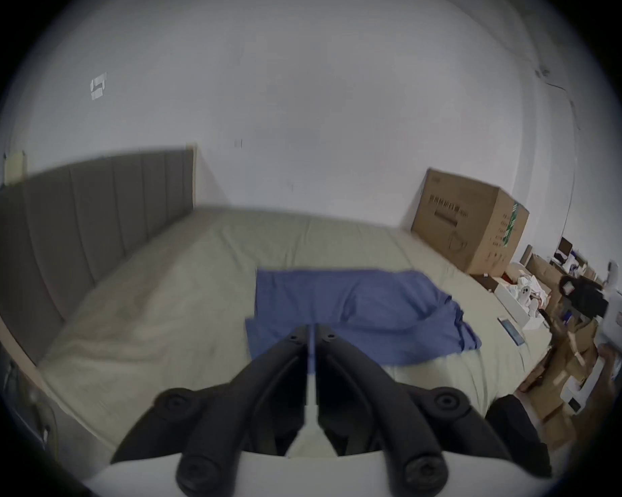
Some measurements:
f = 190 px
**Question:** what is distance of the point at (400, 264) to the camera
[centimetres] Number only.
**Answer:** 73.7

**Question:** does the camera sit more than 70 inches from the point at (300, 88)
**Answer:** no

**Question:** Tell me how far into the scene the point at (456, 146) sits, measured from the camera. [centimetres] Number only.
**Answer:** 102.8

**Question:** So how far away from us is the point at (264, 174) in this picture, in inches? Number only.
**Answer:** 40.2

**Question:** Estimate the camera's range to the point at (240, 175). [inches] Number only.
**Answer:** 39.5

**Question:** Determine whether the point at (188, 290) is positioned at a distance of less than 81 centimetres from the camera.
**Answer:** yes

